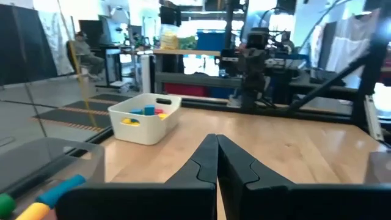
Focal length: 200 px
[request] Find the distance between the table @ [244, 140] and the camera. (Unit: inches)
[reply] I'd estimate 21.1 in.
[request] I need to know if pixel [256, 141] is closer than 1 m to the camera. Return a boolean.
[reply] true
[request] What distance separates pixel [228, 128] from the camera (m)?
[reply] It's roughly 0.604 m from the lens.
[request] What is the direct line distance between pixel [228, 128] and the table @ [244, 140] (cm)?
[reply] ~8.0 cm
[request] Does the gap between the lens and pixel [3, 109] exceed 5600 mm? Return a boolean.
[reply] false
